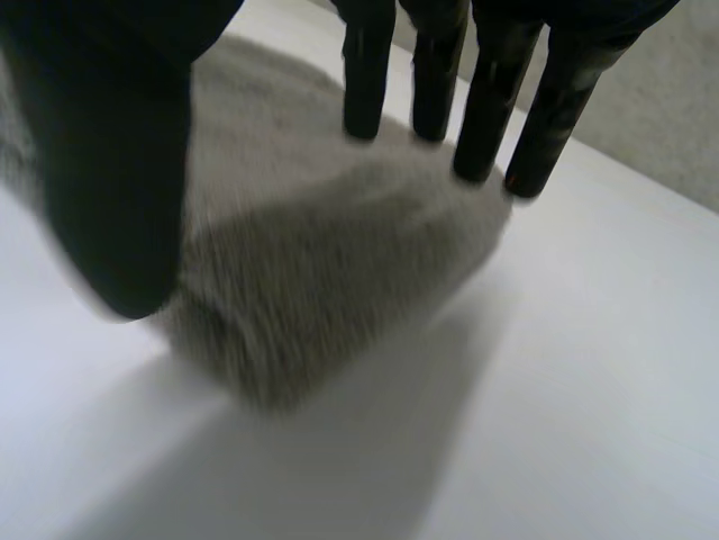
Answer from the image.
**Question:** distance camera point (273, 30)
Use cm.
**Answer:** 54.5

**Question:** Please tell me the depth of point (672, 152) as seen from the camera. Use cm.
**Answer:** 56.0

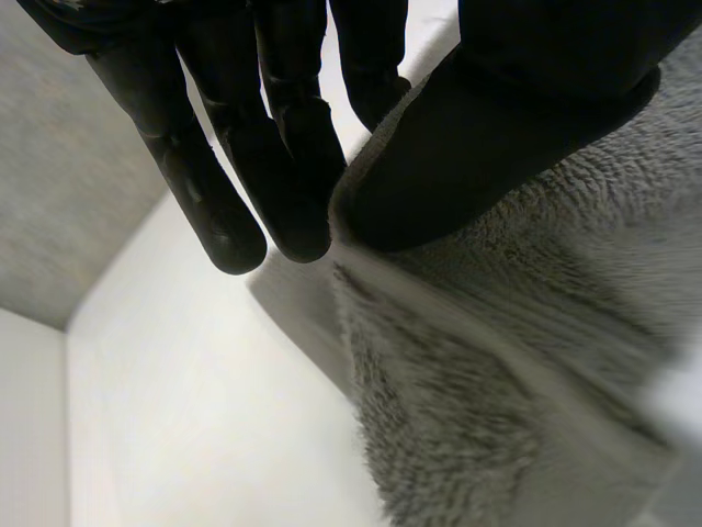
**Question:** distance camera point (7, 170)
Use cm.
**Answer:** 56.0

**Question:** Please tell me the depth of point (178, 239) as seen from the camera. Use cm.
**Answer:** 54.5

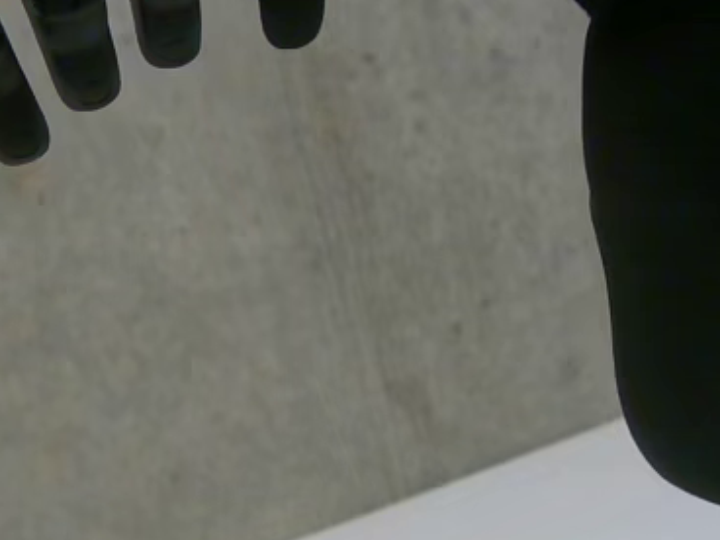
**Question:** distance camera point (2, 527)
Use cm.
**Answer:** 65.2

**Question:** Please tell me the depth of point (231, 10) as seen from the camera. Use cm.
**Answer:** 69.8

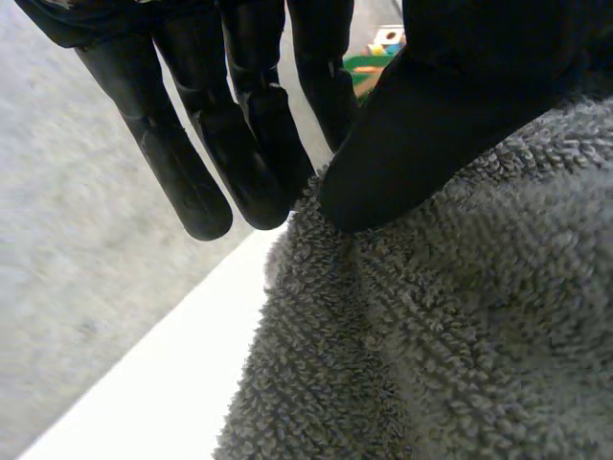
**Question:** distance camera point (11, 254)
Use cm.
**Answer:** 52.7

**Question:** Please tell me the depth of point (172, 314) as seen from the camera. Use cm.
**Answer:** 64.3

